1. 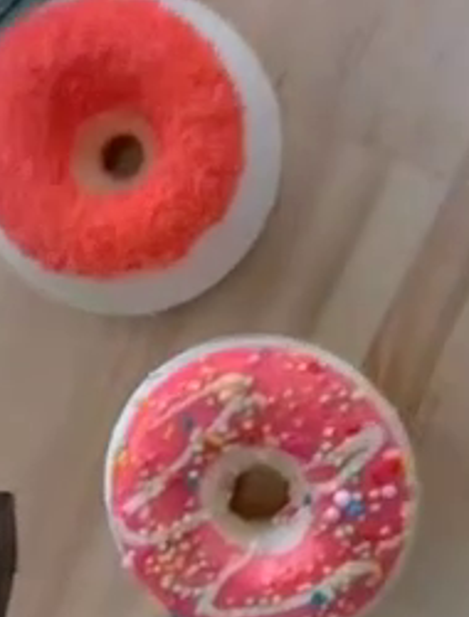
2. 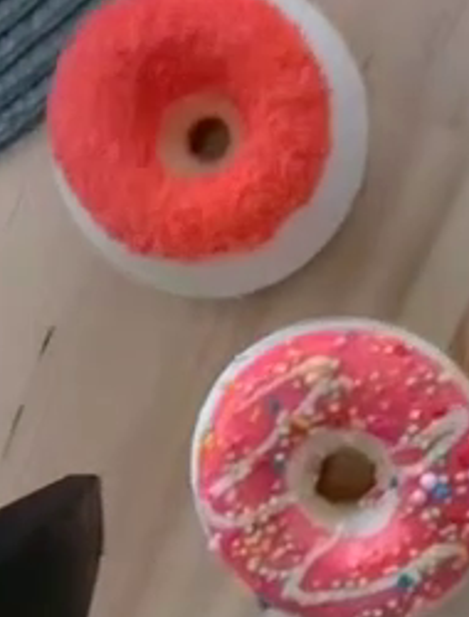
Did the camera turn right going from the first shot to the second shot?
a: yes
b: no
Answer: b
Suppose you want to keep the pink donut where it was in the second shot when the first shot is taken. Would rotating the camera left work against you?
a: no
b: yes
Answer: a
